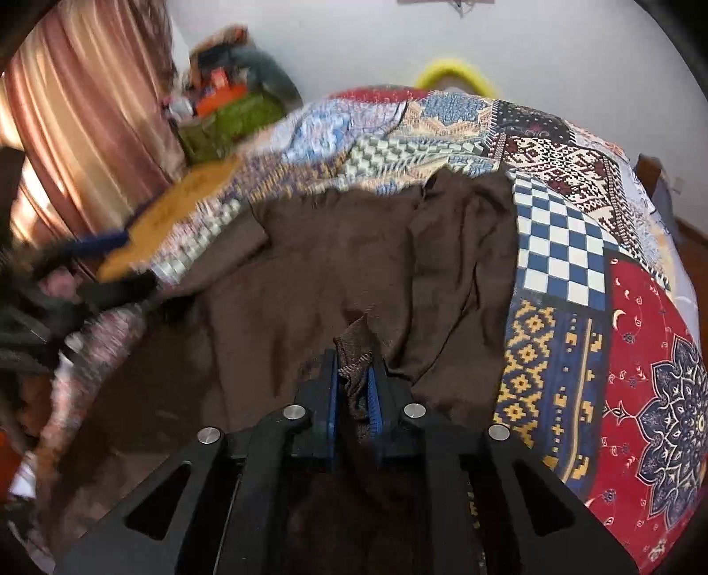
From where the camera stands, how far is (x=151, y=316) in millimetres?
218

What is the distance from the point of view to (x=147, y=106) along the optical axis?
3.573 ft

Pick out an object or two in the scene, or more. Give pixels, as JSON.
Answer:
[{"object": "pink curtain", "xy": [89, 115]}]

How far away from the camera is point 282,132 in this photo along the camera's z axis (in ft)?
1.737

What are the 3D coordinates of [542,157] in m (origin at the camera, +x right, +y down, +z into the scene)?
(0.287, -0.200, 0.286)

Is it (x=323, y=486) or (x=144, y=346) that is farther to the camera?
(x=144, y=346)

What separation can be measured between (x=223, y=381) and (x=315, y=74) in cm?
157.5

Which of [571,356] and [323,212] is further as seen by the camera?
[323,212]

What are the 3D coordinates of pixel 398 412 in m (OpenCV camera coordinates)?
(0.016, 0.036, 0.077)

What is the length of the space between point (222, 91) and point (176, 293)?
142.5 centimetres

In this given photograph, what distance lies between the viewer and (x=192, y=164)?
146.6 cm

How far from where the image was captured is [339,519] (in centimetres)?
8.7

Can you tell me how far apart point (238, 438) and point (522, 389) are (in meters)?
0.124

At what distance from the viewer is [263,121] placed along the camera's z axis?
127.7 cm

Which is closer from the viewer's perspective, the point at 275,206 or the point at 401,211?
the point at 401,211

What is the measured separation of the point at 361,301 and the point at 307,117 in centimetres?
52.8

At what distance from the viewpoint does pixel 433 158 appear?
0.269m

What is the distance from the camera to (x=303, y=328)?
0.505ft
